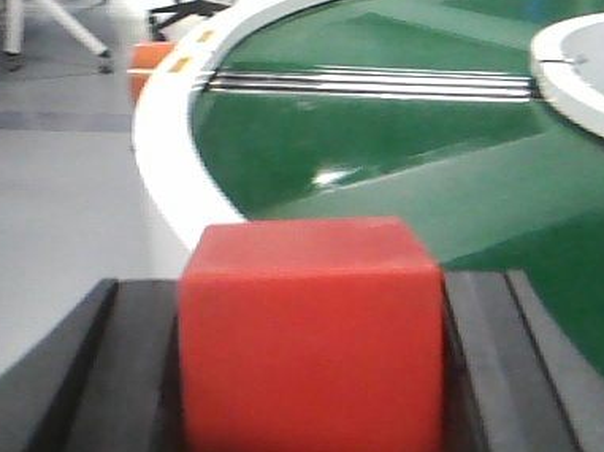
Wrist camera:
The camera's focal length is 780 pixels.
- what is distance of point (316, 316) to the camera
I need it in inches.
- The camera is 4.1 inches from point (316, 316).
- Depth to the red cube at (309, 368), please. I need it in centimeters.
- That's 10.7 centimeters.
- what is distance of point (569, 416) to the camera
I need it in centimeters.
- 9.2 centimeters from the camera.
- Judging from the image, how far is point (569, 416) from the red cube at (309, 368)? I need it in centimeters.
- They're about 3.3 centimeters apart.
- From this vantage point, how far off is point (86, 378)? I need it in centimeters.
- About 10.0 centimeters.
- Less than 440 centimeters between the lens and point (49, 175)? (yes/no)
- yes
